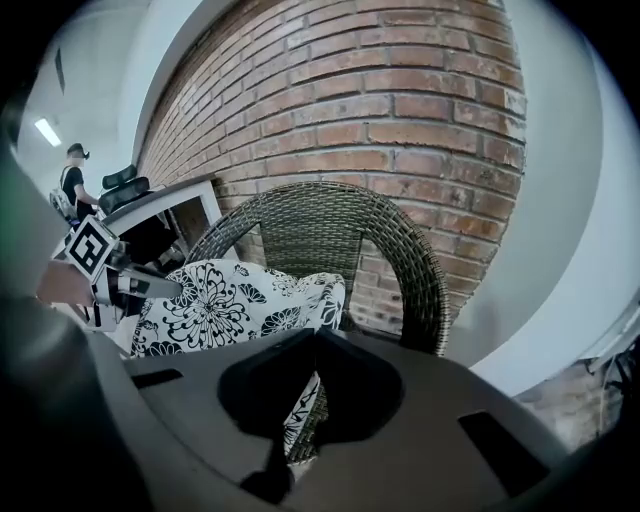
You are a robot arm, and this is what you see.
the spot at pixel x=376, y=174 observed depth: 0.313 m
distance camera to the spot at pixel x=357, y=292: 0.542 m
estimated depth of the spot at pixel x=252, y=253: 0.716 m
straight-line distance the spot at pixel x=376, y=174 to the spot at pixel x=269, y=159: 0.320 m
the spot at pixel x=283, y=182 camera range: 0.432 m
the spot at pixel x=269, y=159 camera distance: 0.408 m
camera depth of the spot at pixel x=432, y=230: 0.316 m
